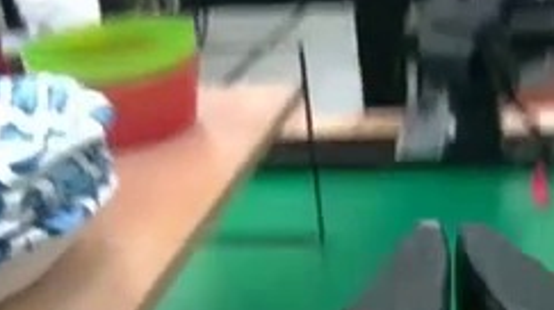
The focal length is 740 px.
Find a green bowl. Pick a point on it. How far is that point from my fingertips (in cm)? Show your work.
Where the fingertips would meet: pixel (451, 252), depth ≈ 11.0 cm
Green bowl: pixel (135, 46), depth ≈ 52.9 cm
Forward = object depth - fingertip depth = 52.9 - 11.0 = 41.9 cm
Right of the fingertips ≈ -18.7 cm
Down from the fingertips ≈ -7.4 cm
Straight-line distance = sqrt(forward^2 + right^2 + down^2) = sqrt(41.9^2 + (-18.7)^2 + (-7.4)^2) = 46.5 cm
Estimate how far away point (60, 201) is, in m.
0.311
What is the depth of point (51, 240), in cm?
31.1
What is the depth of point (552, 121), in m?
0.857
